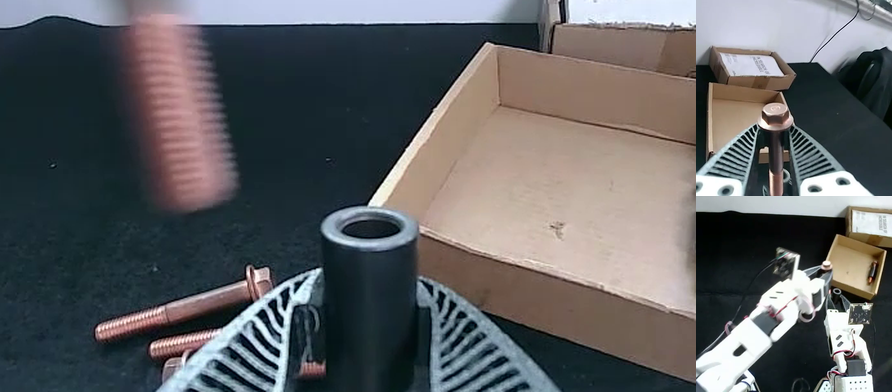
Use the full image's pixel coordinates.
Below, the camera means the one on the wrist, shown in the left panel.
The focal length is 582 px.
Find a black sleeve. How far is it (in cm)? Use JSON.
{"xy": [370, 315], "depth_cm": 11.4}
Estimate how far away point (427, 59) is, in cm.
41.4
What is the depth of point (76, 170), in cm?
34.6
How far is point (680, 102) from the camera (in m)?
0.309
